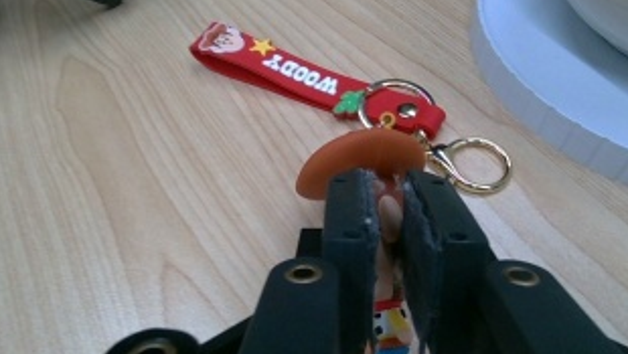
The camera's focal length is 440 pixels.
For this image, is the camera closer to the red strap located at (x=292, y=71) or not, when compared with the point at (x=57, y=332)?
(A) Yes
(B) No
B
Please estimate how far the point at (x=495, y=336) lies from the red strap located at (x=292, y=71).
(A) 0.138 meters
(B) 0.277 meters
A
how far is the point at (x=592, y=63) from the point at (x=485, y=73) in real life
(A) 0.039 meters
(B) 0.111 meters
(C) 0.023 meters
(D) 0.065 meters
A
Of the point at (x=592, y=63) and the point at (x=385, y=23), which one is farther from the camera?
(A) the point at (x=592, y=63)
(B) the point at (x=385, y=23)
B
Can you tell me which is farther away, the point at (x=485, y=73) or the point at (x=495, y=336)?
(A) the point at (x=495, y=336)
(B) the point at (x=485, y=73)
B
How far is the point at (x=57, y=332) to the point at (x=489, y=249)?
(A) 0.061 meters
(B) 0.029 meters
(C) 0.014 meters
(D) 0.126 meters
D
